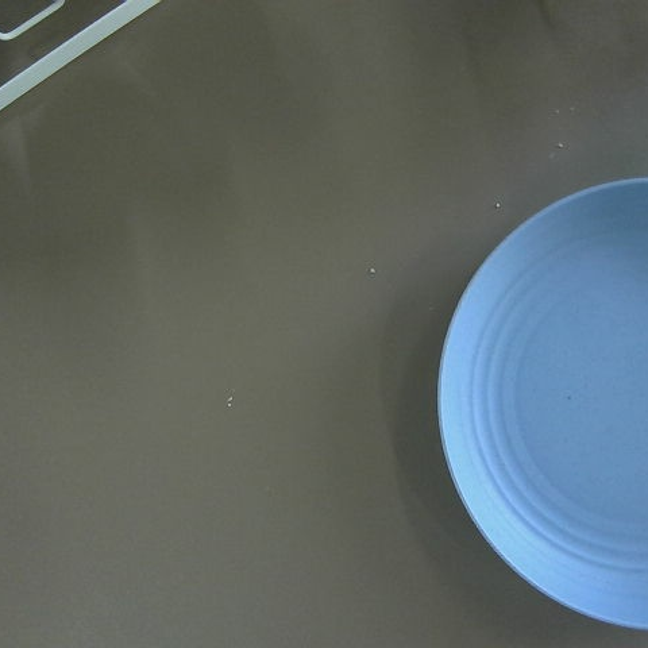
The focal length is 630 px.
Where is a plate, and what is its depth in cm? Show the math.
Pixel: (613, 385)
Opposite edges: (612, 182), (612, 621)
Size in pixels = 621 - 182 = 439 px
Physical size: about 22.1 cm
Depth = focal length * physical size / size in pixels = 630 * 22.1 / 439 = 31.7 cm
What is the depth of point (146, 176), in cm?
35.3
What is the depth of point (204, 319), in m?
0.35
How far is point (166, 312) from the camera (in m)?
0.35
